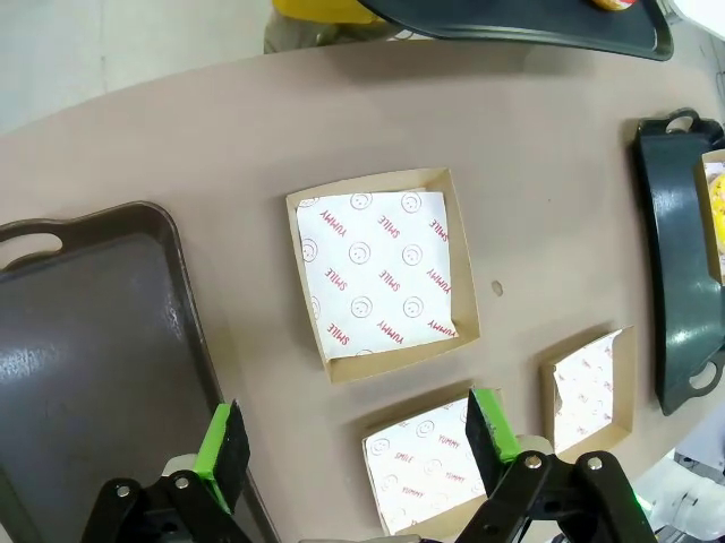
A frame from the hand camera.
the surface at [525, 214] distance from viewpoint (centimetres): 36.7
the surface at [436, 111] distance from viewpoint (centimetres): 34.0
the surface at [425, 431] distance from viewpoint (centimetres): 35.1
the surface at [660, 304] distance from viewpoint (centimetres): 40.3
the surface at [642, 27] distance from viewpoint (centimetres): 25.3
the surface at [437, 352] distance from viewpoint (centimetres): 32.9
